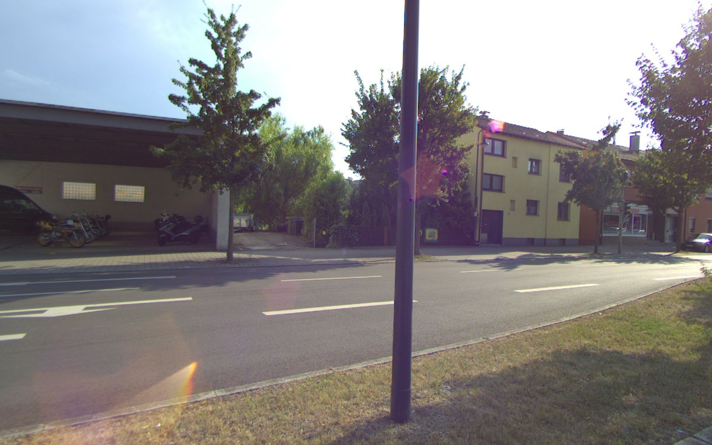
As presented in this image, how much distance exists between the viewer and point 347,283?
9.55 m

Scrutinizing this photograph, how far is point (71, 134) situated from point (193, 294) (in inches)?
594

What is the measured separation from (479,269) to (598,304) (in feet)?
19.4

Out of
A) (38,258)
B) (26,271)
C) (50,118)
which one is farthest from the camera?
(50,118)

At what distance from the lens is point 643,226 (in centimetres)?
3751

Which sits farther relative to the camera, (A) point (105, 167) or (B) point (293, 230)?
(A) point (105, 167)

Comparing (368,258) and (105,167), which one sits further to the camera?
(105,167)

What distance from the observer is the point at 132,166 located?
33038 millimetres

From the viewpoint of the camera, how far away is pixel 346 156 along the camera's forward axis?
16700mm

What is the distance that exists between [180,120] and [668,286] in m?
17.5

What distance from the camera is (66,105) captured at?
587 inches

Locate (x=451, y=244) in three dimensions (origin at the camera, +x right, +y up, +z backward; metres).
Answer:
(5.61, -1.22, -23.47)

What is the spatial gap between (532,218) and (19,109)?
27.6 m

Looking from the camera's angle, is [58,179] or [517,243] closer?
[517,243]

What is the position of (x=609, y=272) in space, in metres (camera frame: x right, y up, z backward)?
(8.20, -1.55, -12.78)

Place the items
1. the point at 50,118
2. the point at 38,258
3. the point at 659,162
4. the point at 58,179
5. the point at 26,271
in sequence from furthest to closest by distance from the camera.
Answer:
1. the point at 58,179
2. the point at 50,118
3. the point at 38,258
4. the point at 26,271
5. the point at 659,162

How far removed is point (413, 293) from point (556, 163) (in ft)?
82.0

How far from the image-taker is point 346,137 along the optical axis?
18.5 m

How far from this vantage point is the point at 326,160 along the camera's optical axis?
87.5 ft

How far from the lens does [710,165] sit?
6298 mm

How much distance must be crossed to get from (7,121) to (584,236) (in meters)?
37.0

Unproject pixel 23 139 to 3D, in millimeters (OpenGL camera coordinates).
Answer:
(-16409, 3969, -20844)

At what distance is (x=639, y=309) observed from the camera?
6388mm
